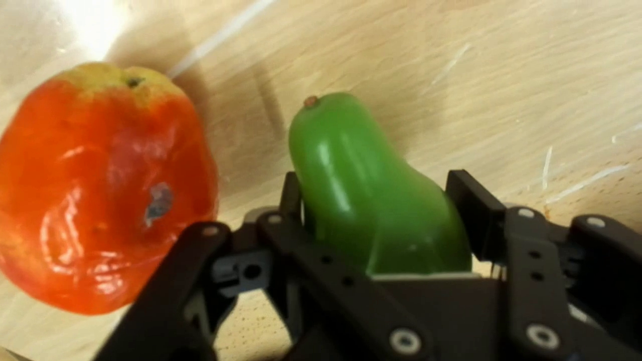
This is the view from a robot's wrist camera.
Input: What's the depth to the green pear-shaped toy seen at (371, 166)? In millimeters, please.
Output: 125mm
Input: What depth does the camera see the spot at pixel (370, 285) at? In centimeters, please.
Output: 8.0cm
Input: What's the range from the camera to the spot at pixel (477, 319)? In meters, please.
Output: 0.079m
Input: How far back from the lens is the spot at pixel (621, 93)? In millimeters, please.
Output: 162mm
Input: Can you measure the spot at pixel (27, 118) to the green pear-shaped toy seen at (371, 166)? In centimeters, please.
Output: 10.6cm
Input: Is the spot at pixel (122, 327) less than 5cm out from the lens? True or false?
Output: false
